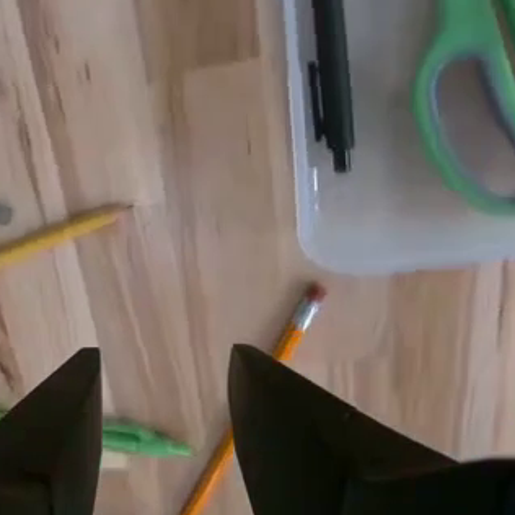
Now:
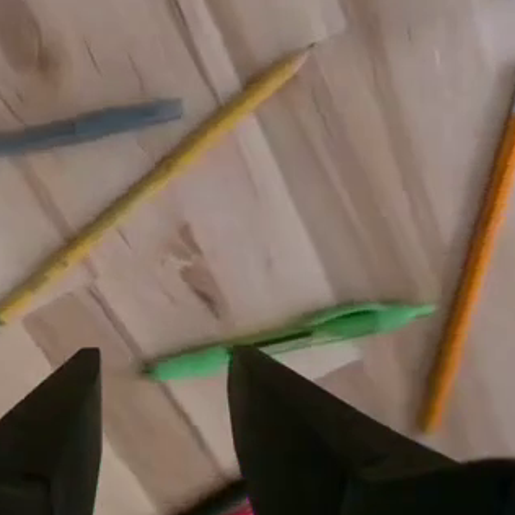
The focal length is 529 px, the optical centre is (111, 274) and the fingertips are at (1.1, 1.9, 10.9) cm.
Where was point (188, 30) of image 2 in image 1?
[31, 157]
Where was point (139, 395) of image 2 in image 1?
out of view
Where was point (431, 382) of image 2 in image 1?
[184, 510]
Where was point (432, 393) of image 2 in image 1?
out of view
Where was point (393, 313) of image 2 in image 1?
[155, 444]
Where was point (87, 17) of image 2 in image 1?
out of view
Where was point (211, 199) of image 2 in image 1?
[23, 295]
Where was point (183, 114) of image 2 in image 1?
[13, 221]
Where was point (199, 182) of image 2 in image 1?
[16, 278]
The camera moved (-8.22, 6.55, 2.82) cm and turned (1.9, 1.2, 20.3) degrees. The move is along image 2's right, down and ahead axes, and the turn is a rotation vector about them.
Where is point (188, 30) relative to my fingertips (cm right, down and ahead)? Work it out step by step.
Match in image 1: (31, 157)
Lens distortion: small
Corrected for the turn = (31, 157) rotated by (-1.9, -1.2, -20.3) degrees = (-12, 211)
Shift in x = -12 − 188 = -200 px
Pixels from centre = -12 − 111 = -123 px
Depth = (focal length × move right − pixels from centre × move ahead) / shift = (529 × (-8.22) − (-123) × 2.82) / (-200) = (-4348.38 − (-346.86)) / (-200) = -4001.52 / (-200) = 20.0 cm
Right of the camera = (x − centre x) × depth / focal length = (188 − 111) × 20.0 / 529 = 2.9 cm
Down from the camera = (y − centre y) × depth / focal length = (30 − 274) × 20.0 / 529 = -9.2 cm
From the fingertips = (right, down, depth) − fingertips = (2.9, -9.2, 20.0) − (1.1, 1.9, 10.9) = (1.8, -11.1, 9.1) cm
Between the fingers? no
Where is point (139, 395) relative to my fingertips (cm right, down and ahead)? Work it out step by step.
Match in image 1: out of view, so can't triangulate
Estimated depth ≈ 26.3 cm
Right of the camera = (x − centre x) × depth / focal length = (139 − 111) × 26.3 / 529 = 1.4 cm
Down from the camera = (y − centre y) × depth / focal length = (395 − 274) × 26.3 / 529 = 6.0 cm
From the fingertips = (right, down, depth) − fingertips = (1.4, 6.0, 26.3) − (1.1, 1.9, 10.9) = (0.3, 4.1, 15.4) cm
Between the fingers? no
